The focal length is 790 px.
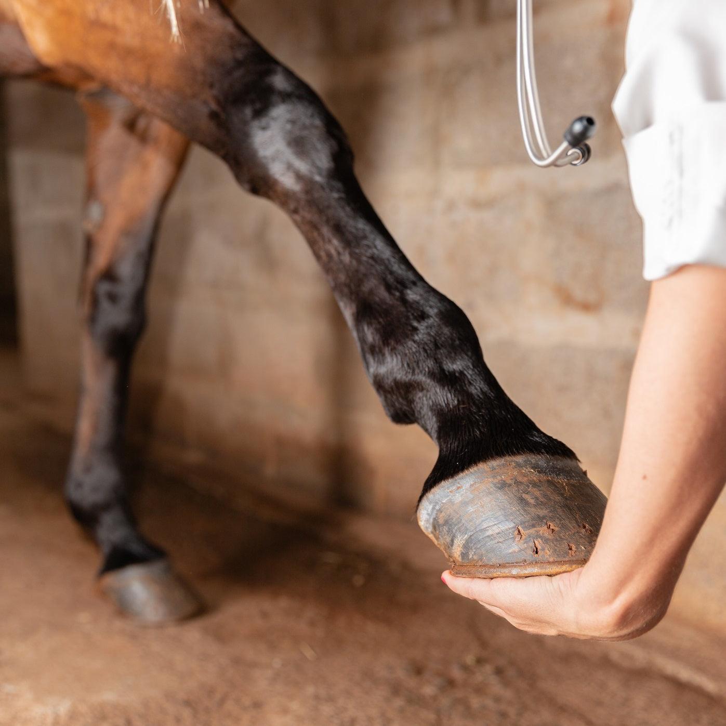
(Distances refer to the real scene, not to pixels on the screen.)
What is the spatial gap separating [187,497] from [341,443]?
369mm

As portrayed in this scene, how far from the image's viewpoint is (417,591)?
4.32ft

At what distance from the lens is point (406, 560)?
142 centimetres

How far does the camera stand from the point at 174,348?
2.05 m

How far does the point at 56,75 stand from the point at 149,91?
1.26 ft

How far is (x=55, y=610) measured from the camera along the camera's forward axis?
46.8 inches

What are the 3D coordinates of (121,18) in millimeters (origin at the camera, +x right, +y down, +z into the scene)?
(-244, -348, 799)

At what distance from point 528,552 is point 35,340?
2351 mm

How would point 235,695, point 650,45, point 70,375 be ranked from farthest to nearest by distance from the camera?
1. point 70,375
2. point 235,695
3. point 650,45

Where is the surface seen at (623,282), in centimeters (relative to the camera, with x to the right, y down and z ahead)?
(39, -12, 119)

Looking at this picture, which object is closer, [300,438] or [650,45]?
[650,45]

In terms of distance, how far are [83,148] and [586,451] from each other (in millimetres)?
1708

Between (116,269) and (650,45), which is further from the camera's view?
(116,269)

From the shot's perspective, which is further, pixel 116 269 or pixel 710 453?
pixel 116 269

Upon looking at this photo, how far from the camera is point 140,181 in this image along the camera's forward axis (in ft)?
4.25

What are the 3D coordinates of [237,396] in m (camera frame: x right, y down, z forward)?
(-0.30, 0.08, 1.89)

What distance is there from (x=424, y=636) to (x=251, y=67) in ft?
2.67

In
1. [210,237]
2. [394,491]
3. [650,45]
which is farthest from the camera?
[210,237]

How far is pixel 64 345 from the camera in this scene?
2.44 metres

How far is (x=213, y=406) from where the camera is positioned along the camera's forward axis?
1.95m

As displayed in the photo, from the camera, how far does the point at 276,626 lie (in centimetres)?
118

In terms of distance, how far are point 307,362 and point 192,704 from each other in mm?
877

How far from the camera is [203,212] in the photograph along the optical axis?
1909mm
